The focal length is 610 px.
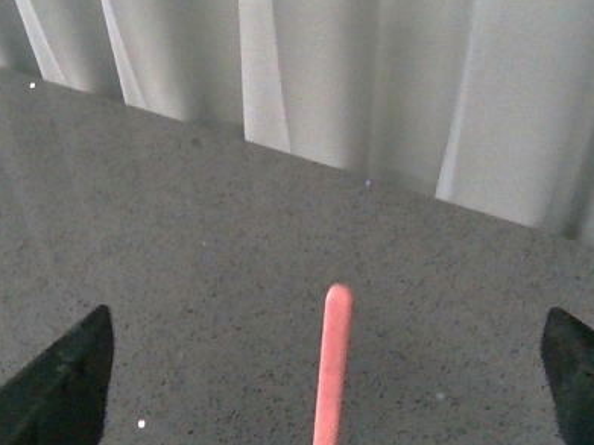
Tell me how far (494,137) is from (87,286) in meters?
0.326

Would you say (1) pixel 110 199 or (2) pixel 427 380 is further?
(1) pixel 110 199

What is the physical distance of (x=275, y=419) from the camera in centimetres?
37.0

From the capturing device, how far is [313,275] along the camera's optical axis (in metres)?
0.455

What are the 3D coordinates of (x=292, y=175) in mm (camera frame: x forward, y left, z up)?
(543, 4, 43)

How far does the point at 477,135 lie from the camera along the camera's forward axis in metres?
0.460

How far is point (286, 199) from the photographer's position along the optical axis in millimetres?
521

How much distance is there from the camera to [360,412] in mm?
372

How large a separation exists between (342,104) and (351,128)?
0.031 meters

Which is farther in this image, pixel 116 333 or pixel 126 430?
pixel 116 333

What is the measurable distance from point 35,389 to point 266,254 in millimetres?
395

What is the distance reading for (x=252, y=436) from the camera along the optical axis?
36.3 centimetres

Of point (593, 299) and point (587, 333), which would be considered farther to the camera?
point (593, 299)

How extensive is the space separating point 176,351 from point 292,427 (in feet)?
0.312

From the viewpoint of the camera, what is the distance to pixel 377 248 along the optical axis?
47.4 centimetres

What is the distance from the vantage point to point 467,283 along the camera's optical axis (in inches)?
17.51

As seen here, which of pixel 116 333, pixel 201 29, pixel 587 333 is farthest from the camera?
pixel 201 29

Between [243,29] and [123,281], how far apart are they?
229 mm

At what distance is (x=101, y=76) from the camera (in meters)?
0.658

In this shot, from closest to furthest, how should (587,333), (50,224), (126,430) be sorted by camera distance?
(587,333) < (126,430) < (50,224)

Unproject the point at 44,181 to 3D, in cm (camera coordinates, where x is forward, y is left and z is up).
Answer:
(55.3, 23.6, 3.8)

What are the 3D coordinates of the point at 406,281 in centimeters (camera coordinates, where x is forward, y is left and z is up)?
(44.8, -7.9, -4.3)

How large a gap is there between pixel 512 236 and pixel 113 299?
0.308 metres
